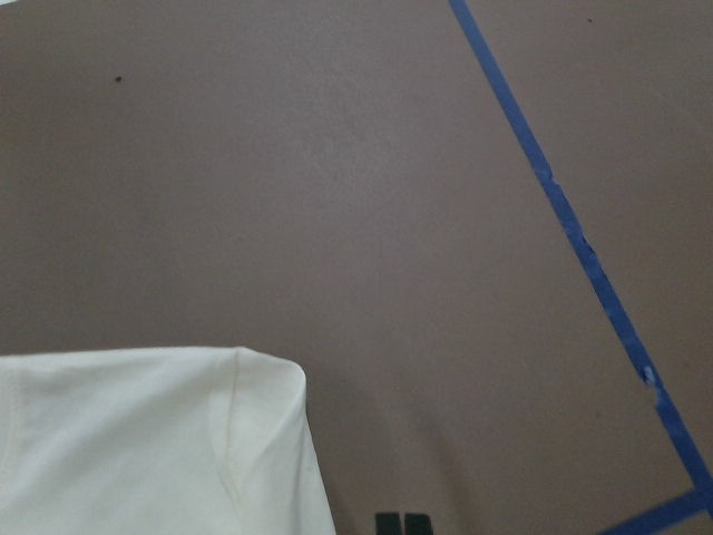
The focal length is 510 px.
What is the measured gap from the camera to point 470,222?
28.4 cm

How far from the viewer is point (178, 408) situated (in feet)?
0.821

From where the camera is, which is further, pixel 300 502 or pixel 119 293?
pixel 119 293

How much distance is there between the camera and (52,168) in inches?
11.28

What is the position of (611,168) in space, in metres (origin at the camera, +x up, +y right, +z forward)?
(0.056, 0.145, 0.295)

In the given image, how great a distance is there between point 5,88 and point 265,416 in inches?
9.68

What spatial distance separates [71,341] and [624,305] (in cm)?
28.5

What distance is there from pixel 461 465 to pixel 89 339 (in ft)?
0.637

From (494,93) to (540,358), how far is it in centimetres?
15.8

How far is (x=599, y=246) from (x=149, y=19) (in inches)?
11.78

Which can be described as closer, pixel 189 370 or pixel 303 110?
pixel 189 370

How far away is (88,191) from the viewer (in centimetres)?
28.3

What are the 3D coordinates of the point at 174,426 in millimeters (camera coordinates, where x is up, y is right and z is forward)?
(-77, -88, 248)

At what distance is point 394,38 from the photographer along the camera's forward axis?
0.318 meters

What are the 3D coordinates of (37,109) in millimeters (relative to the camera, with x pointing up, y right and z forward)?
(90, -186, 297)

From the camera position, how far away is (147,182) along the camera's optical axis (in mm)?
286

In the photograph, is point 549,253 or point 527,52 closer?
point 549,253

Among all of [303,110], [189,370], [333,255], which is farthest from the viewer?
[303,110]

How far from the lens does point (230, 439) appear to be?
24.6cm

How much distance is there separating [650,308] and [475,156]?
12.4 centimetres

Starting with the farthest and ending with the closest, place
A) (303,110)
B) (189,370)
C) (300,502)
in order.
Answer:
(303,110), (189,370), (300,502)

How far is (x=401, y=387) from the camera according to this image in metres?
0.257

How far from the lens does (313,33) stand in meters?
0.318
